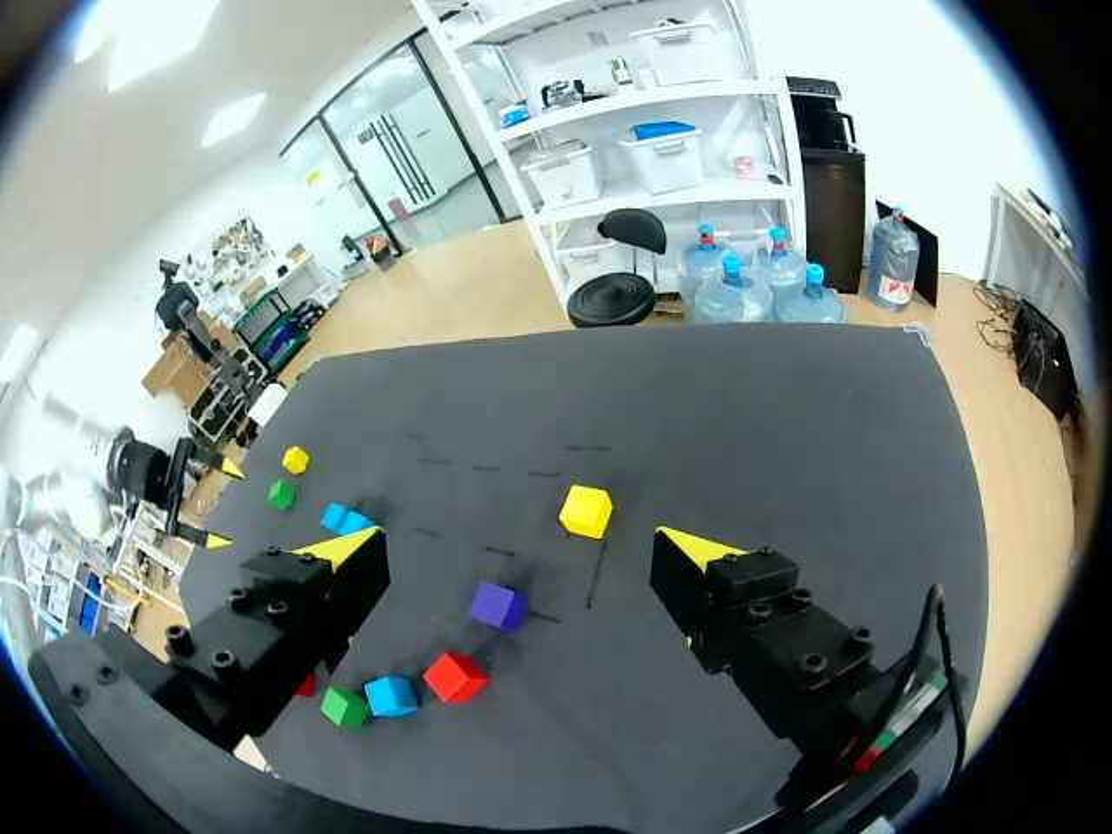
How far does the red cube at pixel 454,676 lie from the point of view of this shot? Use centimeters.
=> 21.0cm
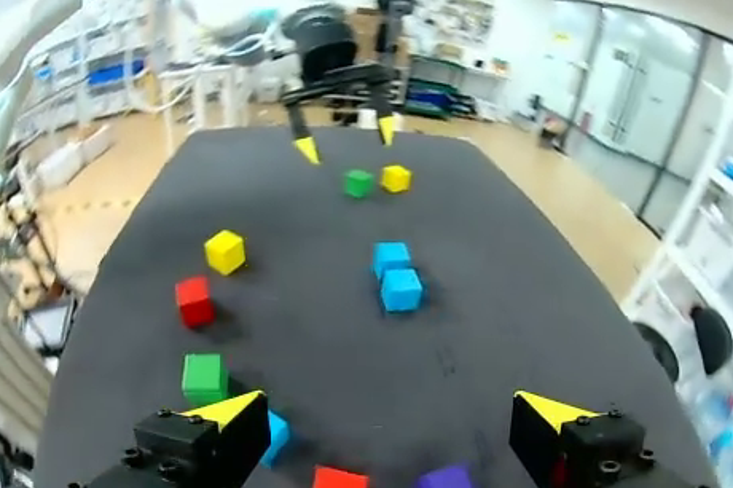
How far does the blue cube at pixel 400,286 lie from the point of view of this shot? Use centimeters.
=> 31.7cm
